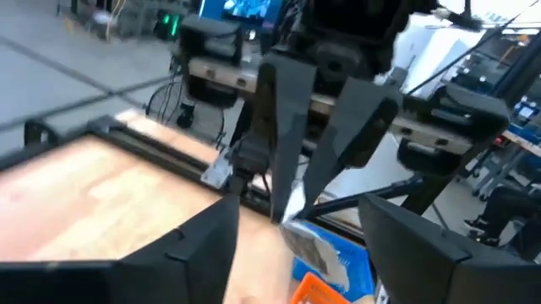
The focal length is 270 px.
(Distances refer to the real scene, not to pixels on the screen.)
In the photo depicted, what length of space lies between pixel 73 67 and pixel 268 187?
9.681 feet

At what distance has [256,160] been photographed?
590mm

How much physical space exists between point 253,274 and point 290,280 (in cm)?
7.4

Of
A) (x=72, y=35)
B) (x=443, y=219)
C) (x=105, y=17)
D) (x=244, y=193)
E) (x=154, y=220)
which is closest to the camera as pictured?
(x=154, y=220)

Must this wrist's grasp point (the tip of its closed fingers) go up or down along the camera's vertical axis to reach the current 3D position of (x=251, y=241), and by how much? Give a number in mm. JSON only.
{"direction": "down", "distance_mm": 158}

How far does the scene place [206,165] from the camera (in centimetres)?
68.7

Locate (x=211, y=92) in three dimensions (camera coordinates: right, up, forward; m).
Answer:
(-0.044, 0.045, 0.199)

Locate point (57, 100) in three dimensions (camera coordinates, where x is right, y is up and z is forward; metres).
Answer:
(-1.698, 0.432, 2.141)

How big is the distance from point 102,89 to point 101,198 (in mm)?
2522

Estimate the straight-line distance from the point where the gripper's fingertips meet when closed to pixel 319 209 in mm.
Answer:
525

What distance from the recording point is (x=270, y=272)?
0.509 meters

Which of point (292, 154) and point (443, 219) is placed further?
point (443, 219)

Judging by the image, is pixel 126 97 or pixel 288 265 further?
pixel 126 97

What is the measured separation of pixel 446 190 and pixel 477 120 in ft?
14.106

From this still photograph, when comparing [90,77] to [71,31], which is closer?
[90,77]

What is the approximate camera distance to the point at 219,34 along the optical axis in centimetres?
16.2

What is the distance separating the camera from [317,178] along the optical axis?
0.125 m

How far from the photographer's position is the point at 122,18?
4030 mm

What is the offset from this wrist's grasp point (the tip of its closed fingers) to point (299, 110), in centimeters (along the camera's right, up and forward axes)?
(0.4, 4.2, 3.2)

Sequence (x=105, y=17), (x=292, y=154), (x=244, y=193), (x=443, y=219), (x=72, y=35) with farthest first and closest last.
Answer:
1. (x=105, y=17)
2. (x=72, y=35)
3. (x=443, y=219)
4. (x=244, y=193)
5. (x=292, y=154)

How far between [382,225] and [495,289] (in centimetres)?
3.9

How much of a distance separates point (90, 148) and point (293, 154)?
0.618m

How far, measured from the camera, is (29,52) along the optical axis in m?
2.565

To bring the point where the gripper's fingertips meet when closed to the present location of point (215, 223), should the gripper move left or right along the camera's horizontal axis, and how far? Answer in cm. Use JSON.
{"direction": "left", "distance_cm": 2.6}

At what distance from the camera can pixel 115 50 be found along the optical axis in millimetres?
3497

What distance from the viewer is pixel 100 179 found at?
21.00 inches

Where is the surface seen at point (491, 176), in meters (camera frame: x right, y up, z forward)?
(2.938, -0.299, 3.636)
